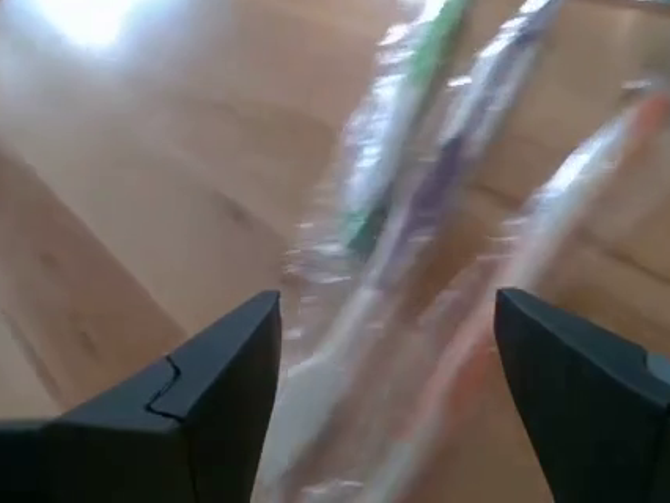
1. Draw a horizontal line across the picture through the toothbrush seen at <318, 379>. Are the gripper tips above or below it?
above
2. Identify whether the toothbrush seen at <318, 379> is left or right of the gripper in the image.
left
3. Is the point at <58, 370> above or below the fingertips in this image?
below
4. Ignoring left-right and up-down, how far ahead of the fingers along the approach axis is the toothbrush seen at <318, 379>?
approximately 0.017 meters
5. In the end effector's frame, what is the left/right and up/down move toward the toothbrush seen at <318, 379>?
left 0.018 meters; down 0.033 meters
